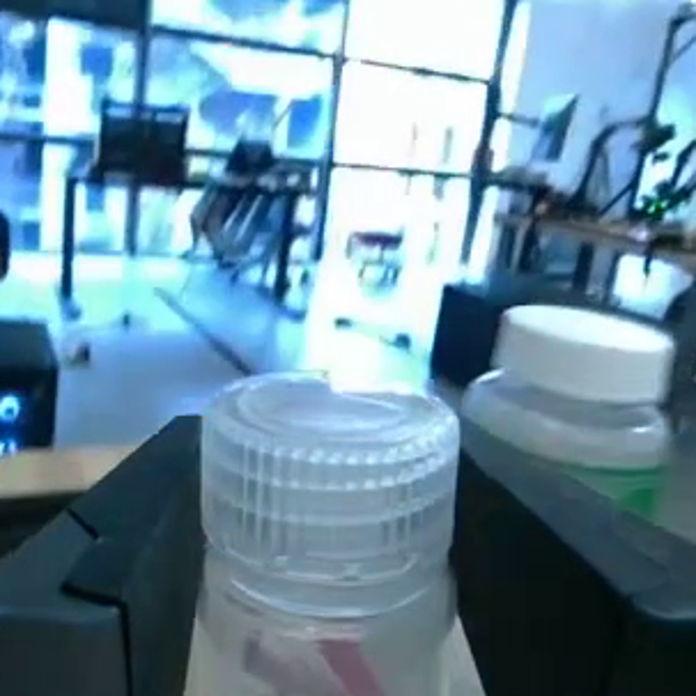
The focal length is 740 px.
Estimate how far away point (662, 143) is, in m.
3.346
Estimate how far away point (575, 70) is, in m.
4.136
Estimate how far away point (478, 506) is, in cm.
8.8
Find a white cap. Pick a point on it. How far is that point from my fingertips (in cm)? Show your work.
Where the fingertips would meet: at (336, 451), depth ≈ 10.9 cm
White cap: at (586, 354), depth ≈ 21.6 cm
Ahead = object depth − fingertip depth = 21.6 − 10.9 = 10.7 cm
Right of the fingertips ≈ 8.4 cm
Down from the fingertips ≈ -1.0 cm
Distance = √(ahead² + right² + down²) = √(10.7² + 8.4² + (-1.0)²) = 13.6 cm
